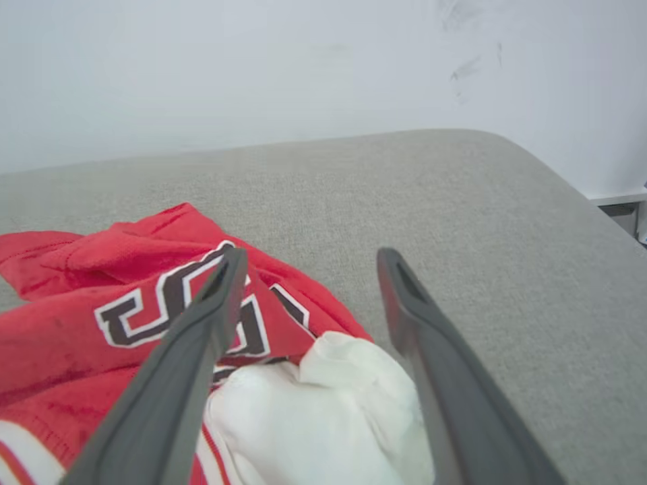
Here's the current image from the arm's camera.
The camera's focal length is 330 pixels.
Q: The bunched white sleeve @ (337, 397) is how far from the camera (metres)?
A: 0.13 meters.
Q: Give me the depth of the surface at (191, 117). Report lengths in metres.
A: 0.53 meters.
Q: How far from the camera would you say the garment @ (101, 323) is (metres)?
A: 0.12 meters.
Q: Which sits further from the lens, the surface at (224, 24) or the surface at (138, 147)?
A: The surface at (138, 147).
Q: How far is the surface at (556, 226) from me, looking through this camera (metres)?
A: 0.28 meters.
